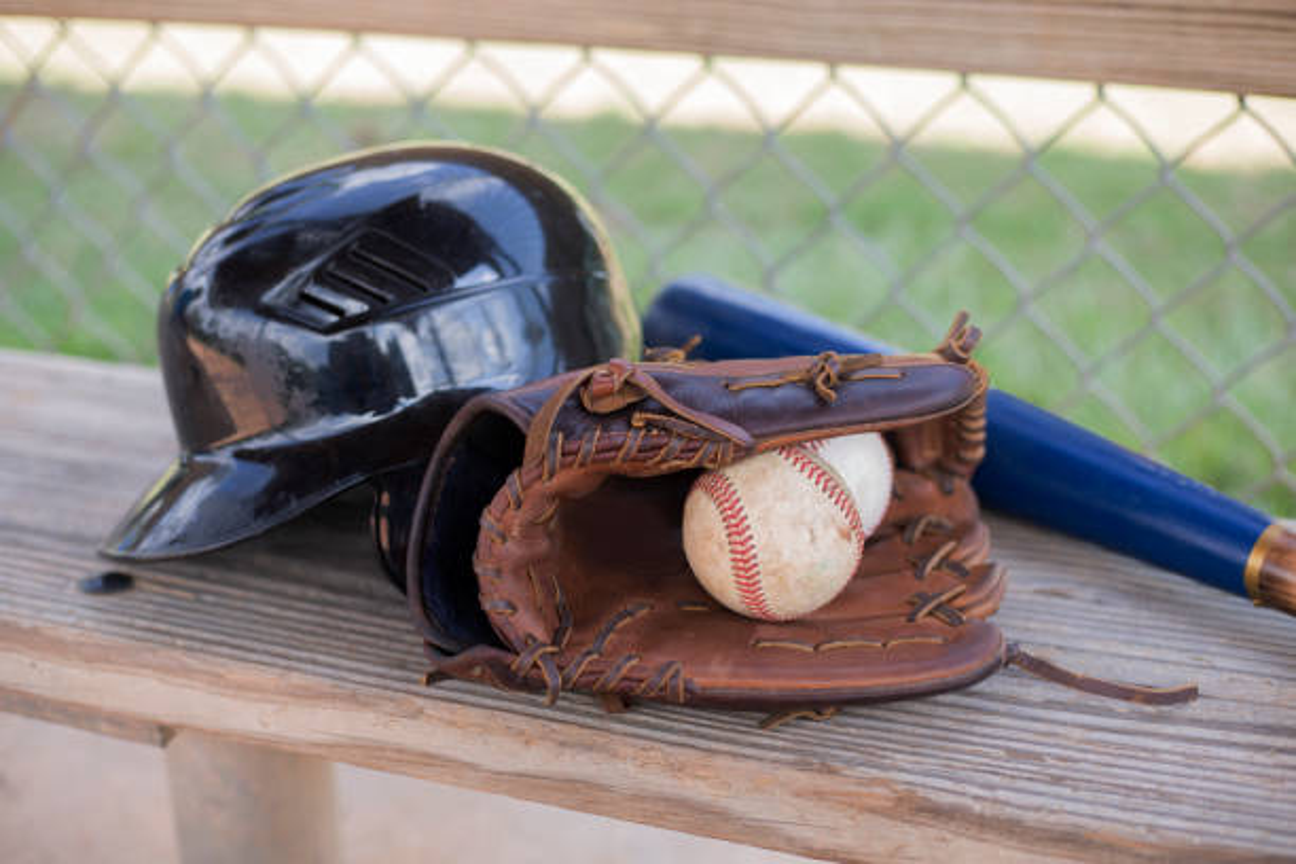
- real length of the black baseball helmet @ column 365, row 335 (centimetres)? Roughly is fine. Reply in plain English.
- Best guess, 27 cm.
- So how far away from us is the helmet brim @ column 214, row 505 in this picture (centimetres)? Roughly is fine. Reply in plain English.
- Around 76 cm.
